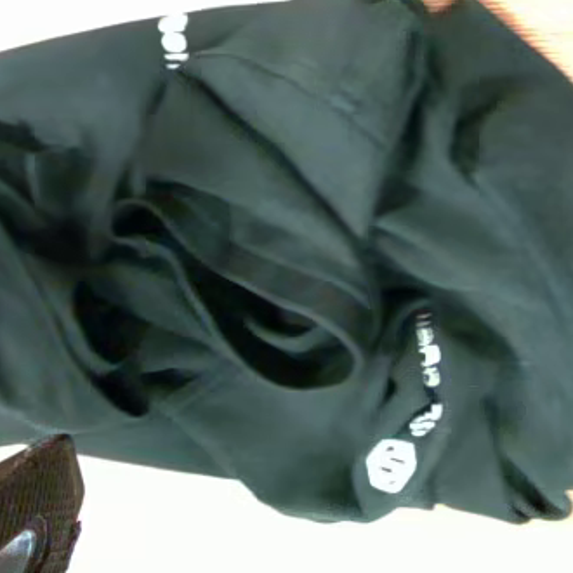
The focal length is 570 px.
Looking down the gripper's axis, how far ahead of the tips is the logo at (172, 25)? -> about 7.8 in
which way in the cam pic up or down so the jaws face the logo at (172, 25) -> up
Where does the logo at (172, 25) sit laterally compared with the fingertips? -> left: 3.4 in
